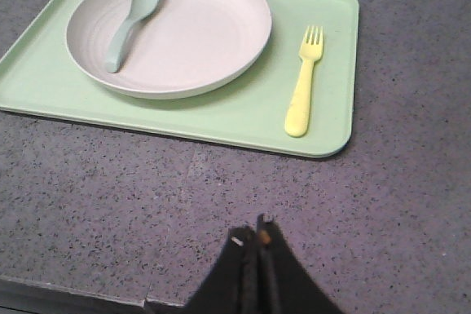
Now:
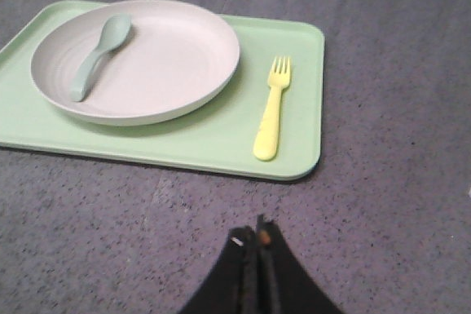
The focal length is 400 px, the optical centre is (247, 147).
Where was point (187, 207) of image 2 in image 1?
[220, 181]
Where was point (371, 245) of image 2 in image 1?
[399, 224]
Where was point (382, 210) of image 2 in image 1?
[411, 189]
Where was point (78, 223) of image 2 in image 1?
[120, 192]
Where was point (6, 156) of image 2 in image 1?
[49, 126]
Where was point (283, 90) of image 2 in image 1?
[315, 62]
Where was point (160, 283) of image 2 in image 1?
[198, 252]
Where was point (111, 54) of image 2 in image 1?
[142, 23]
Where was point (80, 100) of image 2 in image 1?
[115, 71]
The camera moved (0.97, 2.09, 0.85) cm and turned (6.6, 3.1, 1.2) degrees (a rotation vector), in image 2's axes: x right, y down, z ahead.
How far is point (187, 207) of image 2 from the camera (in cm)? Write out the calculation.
In image 1: (220, 181)
Lens distortion: small
Without the rotation = (220, 181) rotated by (-6.6, -3.1, -1.2) degrees = (199, 229)
Shift in y = 229 − 207 = 22 px
Pixels from centre = 229 − 147 = 82 px
Depth = (focal length × move down − pixels from centre × move ahead) / shift = (400 × 2.09 − 82 × 0.85) / 22 = (836 − 69.7) / 22 = 766.3 / 22 = 34.8 cm
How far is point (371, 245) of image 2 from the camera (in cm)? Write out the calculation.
In image 1: (399, 224)
Lens distortion: small
Without the rotation = (399, 224) rotated by (-6.6, -3.1, -1.2) degrees = (381, 268)
Shift in y = 268 − 245 = 23 px
Pixels from centre = 268 − 147 = 121 px
Depth = (focal length × move down − pixels from centre × move ahead) / shift = (400 × 2.09 − 121 × 0.85) / 23 = (836 − 102.85) / 23 = 733.15 / 23 = 31.9 cm
